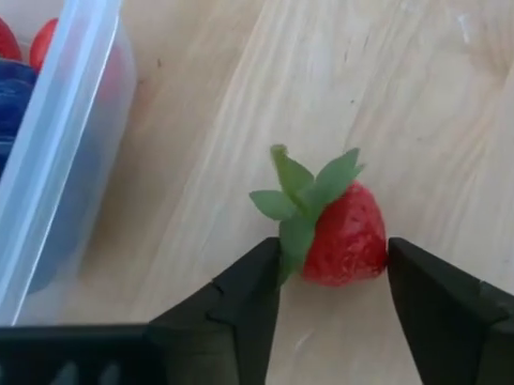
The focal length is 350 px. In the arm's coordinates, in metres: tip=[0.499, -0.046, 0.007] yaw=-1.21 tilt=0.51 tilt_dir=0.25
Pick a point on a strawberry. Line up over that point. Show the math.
Strawberry: pixel (342, 231)
Spot straight below the gripper: (337, 255)
Offset right in the image ≈ -0.001 m
Offset up in the image ≈ 0.007 m
Image right, in the arm's axes = (cos(yaw), sin(yaw)) = (cos(-1.21), sin(-1.21)) = (0.353, -0.936)
Image up, in the arm's axes = (-sin(yaw), cos(yaw)) = (0.936, 0.353)
Move = offset right × image right + offset up × image up = -0.001 × (0.353, -0.936) + 0.007 × (0.936, 0.353) = (0.006, 0.003) m
New position = tip + move = (0.499, -0.046) + (0.006, 0.003) = (0.505, -0.043) m
Distance to move = √(0.006² + 0.003²) = 0.007 m
Lined up before moving (within 0.02 m)? 0.007 < 0.02, so yes
